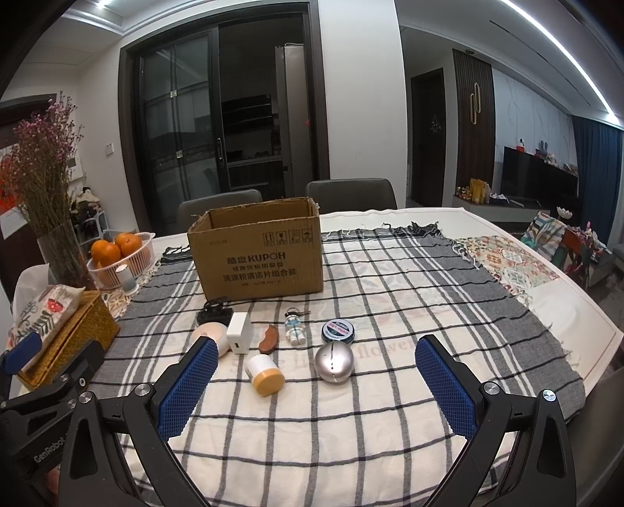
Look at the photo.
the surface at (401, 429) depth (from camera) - 0.219 metres
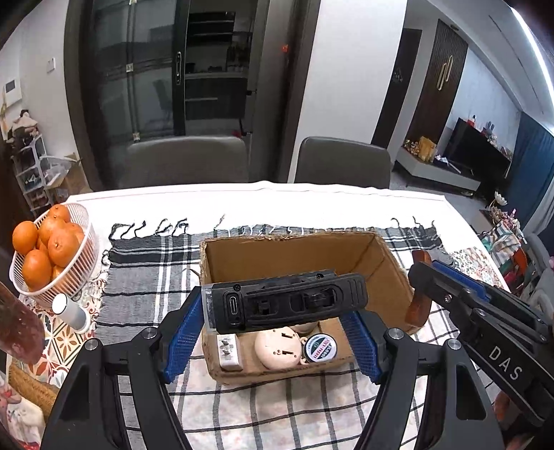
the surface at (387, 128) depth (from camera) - 2.667 metres
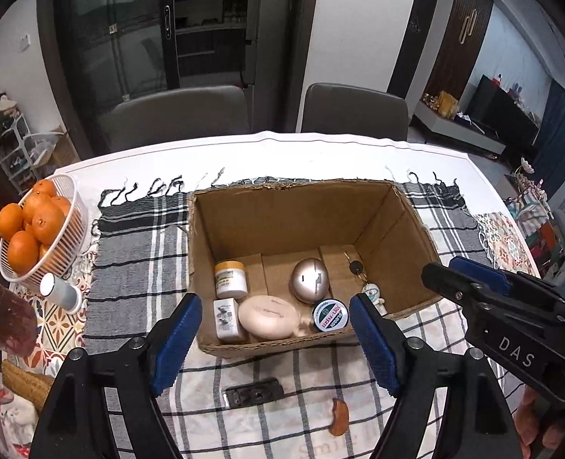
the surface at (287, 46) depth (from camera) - 1.085 metres
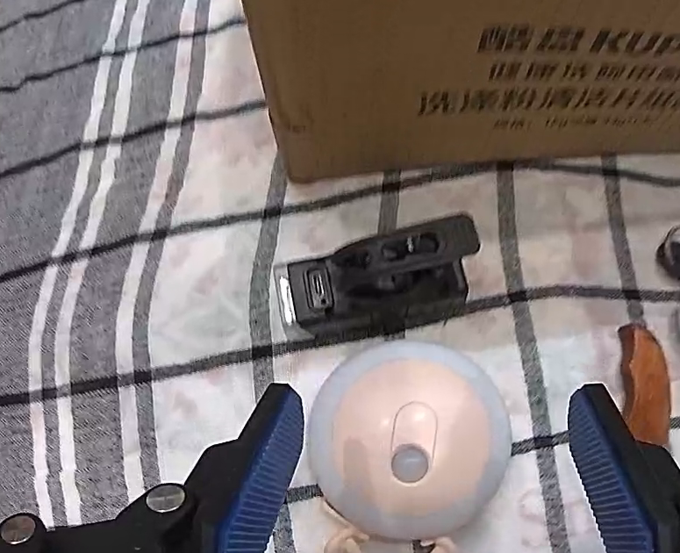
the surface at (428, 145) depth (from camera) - 0.209 metres
